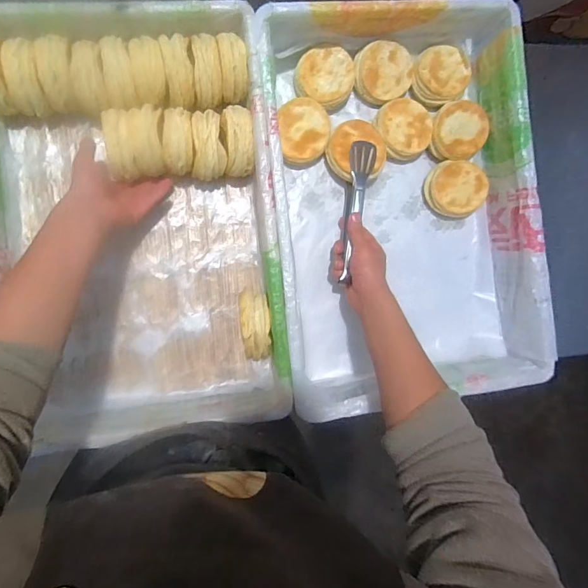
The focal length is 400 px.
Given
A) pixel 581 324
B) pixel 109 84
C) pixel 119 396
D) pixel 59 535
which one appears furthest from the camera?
pixel 581 324

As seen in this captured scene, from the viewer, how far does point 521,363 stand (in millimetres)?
690

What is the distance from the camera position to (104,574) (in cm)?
24.1

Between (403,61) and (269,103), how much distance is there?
269mm

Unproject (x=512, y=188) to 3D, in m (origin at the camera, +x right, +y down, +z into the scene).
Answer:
(0.353, -0.175, 0.650)

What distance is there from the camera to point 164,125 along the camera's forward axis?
538mm

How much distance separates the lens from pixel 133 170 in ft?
1.846

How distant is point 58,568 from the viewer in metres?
0.237

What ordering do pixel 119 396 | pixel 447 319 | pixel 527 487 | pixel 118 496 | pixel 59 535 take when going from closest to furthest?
1. pixel 59 535
2. pixel 118 496
3. pixel 119 396
4. pixel 447 319
5. pixel 527 487

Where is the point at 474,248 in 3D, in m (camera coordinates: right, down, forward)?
(0.329, -0.088, 0.742)

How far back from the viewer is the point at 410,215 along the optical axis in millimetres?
724

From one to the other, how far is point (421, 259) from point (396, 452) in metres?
0.369

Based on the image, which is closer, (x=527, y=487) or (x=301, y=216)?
(x=301, y=216)

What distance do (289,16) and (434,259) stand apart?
46.6 centimetres

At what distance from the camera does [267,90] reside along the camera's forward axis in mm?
540

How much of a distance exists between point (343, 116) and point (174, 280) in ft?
1.321

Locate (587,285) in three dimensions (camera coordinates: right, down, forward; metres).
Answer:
(0.647, -0.025, 0.912)

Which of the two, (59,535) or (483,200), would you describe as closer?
(59,535)

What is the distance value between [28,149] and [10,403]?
0.427m

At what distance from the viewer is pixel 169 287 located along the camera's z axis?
2.158ft

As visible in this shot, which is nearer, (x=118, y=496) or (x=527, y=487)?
(x=118, y=496)

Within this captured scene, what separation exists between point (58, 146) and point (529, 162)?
737 mm

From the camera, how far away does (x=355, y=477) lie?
70.8 centimetres
